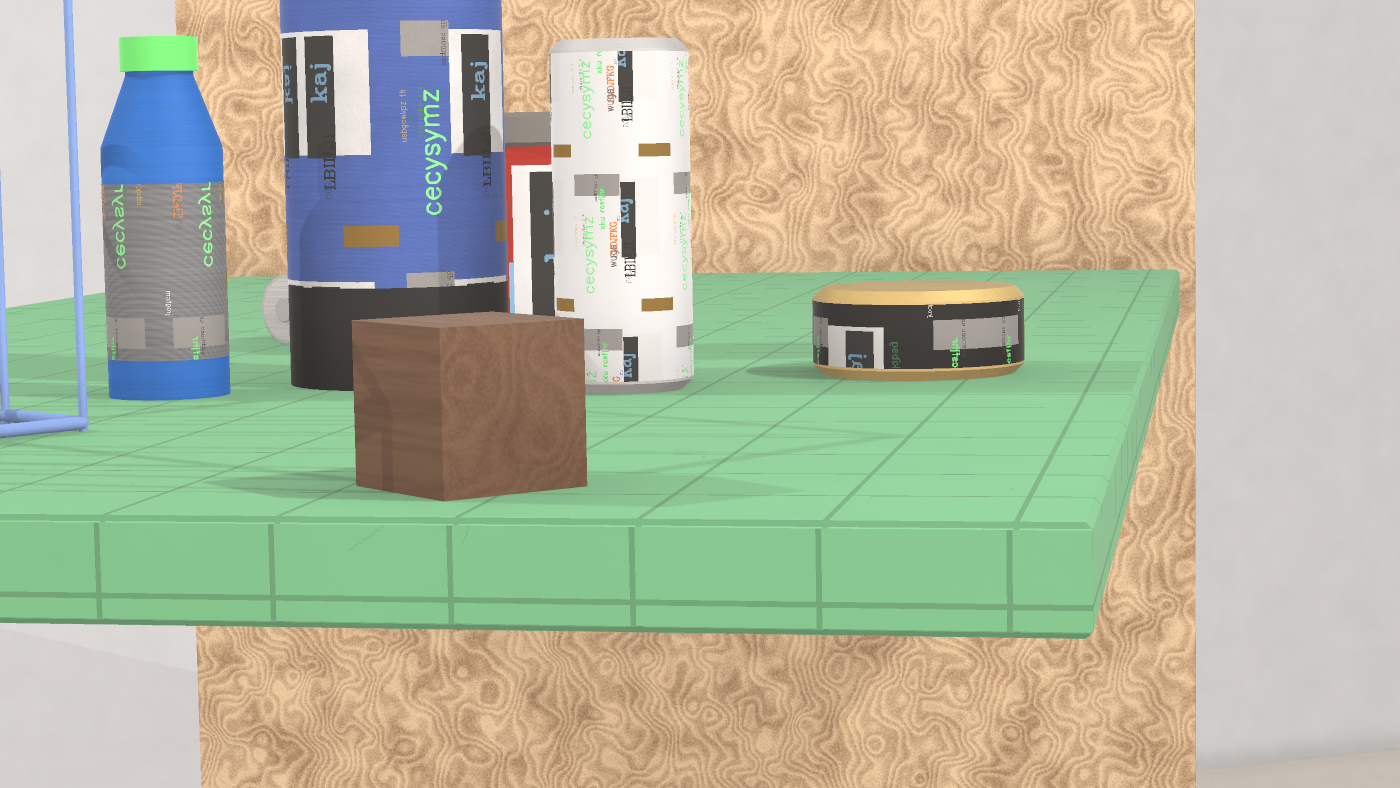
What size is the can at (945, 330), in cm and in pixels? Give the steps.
Real size ≈ 8.3 cm
Opposite edges: (813, 330), (1023, 330)
Size in pixels = 1023 - 813 = 210 px
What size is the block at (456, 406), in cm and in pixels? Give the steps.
Real size ≈ 6.7 cm
Opposite edges: (354, 410), (585, 403)
Size in pixels = sqrt((585 - 354)^2 + (410 - 403)^2) = 231 px
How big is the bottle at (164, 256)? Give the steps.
Real size ≈ 13.8 cm
Opposite edges: (157, 36), (170, 399)
Size in pixels = sqrt((170 - 157)^2 + (399 - 36)^2) = 363 px
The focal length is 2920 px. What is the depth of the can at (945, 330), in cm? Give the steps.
Depth = focal length * real size / size in pixels = 2920 * 8.3 / 210 = 115.4 cm
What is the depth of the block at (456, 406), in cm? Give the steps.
Depth = focal length * real size / size in pixels = 2920 * 6.7 / 231 = 84.7 cm
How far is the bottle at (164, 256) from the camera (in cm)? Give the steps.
Depth = focal length * real size / size in pixels = 2920 * 13.8 / 363 = 111.0 cm
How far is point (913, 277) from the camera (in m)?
1.885
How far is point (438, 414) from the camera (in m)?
0.799
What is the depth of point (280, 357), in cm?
131.5
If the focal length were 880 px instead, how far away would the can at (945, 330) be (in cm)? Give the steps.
Depth = focal length * real size / size in pixels = 880 * 8.3 / 210 = 34.8 cm
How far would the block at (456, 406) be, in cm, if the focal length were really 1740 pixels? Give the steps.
Depth = focal length * real size / size in pixels = 1740 * 6.7 / 231 = 50.5 cm
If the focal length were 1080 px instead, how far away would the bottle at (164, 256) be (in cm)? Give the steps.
Depth = focal length * real size / size in pixels = 1080 * 13.8 / 363 = 41.1 cm
